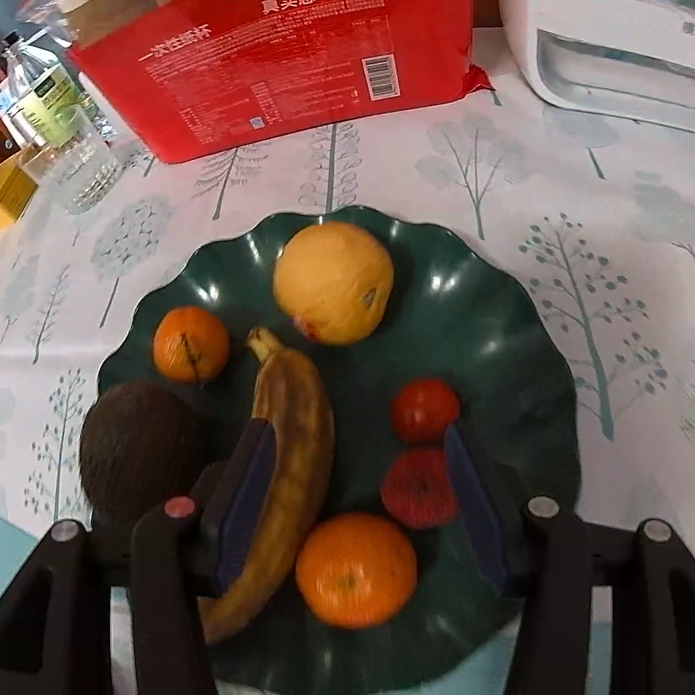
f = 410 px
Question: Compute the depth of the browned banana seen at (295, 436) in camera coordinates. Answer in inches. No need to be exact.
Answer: About 6 in.

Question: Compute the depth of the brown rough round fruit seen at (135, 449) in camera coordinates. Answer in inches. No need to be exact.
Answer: About 6 in.

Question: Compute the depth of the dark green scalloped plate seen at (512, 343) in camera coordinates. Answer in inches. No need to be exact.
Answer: About 7 in.

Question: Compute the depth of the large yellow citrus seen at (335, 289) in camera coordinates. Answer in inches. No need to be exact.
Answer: About 7 in.

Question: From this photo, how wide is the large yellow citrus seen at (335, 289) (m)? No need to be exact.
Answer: About 0.05 m.

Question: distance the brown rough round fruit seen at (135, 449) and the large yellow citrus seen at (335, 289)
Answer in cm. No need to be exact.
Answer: About 11 cm.

